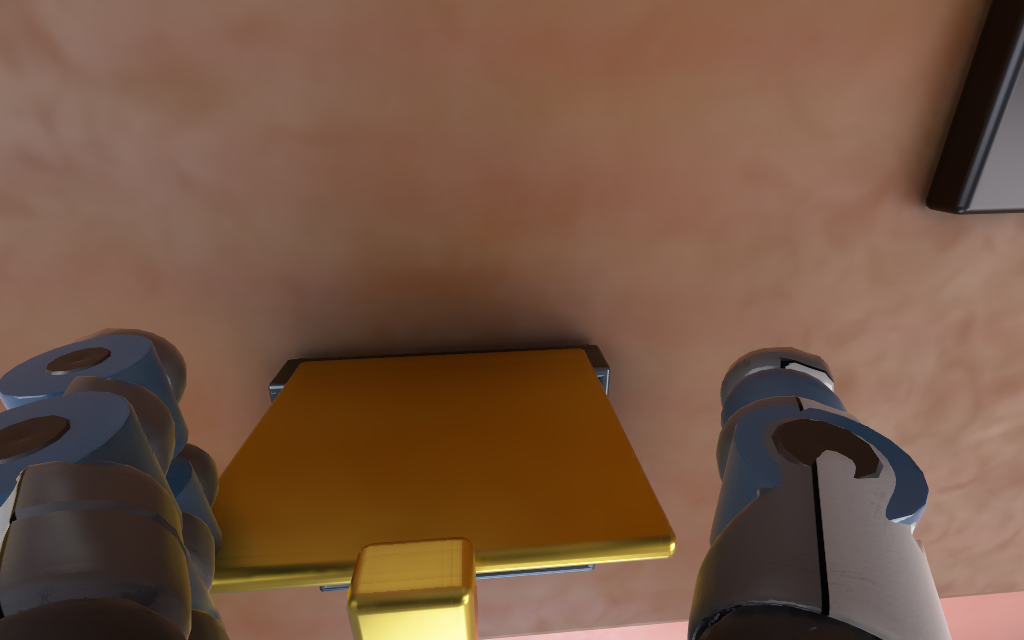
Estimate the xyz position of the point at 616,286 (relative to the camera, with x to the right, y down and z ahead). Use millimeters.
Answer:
(45, -14, 198)

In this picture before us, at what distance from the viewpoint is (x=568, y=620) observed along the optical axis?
281mm

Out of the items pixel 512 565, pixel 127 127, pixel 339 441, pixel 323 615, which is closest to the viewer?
pixel 512 565

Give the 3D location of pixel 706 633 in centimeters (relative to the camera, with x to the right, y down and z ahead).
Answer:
(2.5, 4.0, 5.9)

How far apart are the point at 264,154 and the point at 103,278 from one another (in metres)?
0.08

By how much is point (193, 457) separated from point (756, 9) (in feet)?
0.71

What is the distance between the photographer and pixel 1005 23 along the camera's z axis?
16.0 centimetres

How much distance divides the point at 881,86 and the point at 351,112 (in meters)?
0.20

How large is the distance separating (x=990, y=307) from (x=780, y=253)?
113 millimetres

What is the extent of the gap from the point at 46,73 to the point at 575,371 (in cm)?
20.5

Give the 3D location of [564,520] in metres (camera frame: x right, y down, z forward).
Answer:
(0.013, 0.048, 0.111)

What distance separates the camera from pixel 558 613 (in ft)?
0.91

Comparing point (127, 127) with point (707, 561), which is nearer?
point (707, 561)

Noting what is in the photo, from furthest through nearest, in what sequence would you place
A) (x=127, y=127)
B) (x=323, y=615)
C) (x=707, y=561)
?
1. (x=323, y=615)
2. (x=127, y=127)
3. (x=707, y=561)

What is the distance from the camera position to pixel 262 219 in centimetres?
17.6

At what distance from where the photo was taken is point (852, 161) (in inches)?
7.27

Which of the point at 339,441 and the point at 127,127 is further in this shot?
the point at 127,127

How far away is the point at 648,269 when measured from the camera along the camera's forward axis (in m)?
0.20

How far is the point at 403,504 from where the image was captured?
4.58 inches

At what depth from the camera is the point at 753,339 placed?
21.3cm

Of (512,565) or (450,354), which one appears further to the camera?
(450,354)

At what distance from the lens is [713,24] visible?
16.2 centimetres

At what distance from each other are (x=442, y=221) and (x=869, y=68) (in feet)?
0.55
